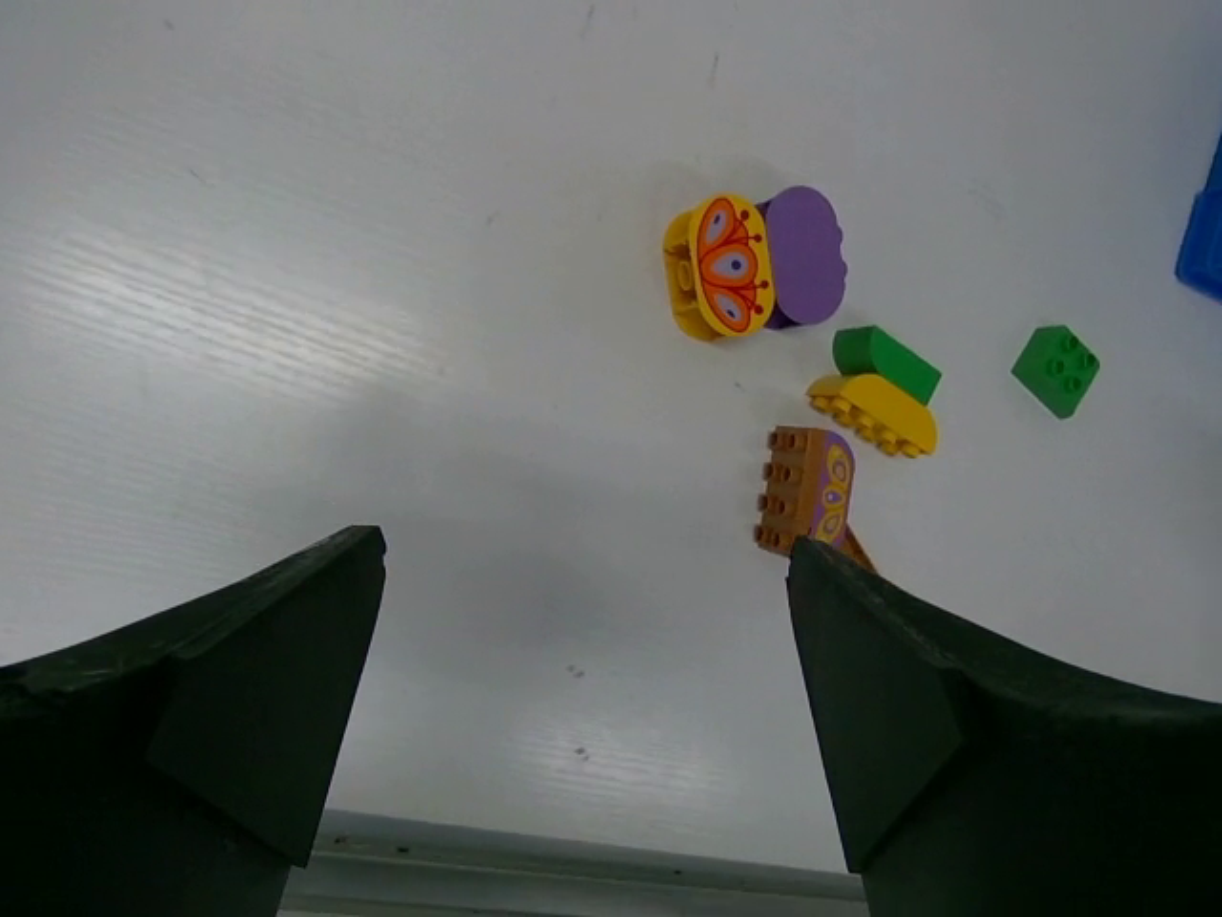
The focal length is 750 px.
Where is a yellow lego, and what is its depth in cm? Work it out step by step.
Pixel: (888, 419)
Edge pixels: (823, 377), (934, 447)
Span in the image = √((934 - 823)² + (447 - 377)²) = 131 px
Actual span ≈ 6.6 cm
Distance = focal length × actual span / span in the image = 750 × 6.6 / 131 = 37.8 cm
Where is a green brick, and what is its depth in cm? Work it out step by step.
Pixel: (867, 348)
Edge pixels: (833, 340), (938, 380)
Span in the image = √((938 - 833)² + (380 - 340)²) = 112 px
Actual span ≈ 5.5 cm
Distance = focal length × actual span / span in the image = 750 × 5.5 / 112 = 36.8 cm
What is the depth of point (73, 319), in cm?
28.5
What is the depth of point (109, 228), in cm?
28.6
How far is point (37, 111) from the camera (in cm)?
27.6
